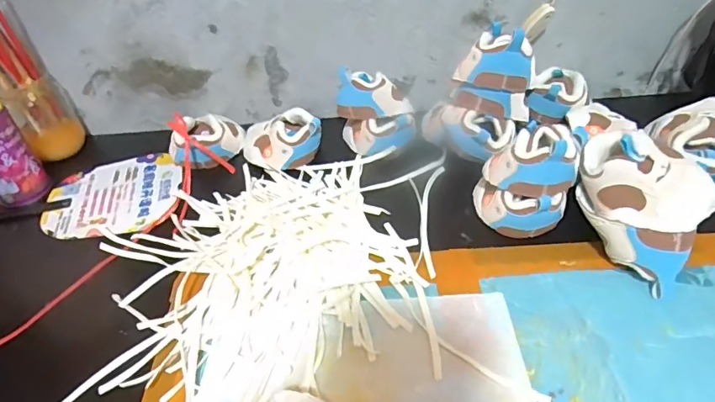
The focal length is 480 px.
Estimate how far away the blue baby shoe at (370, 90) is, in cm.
61.1
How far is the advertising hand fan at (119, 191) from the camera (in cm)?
60.9
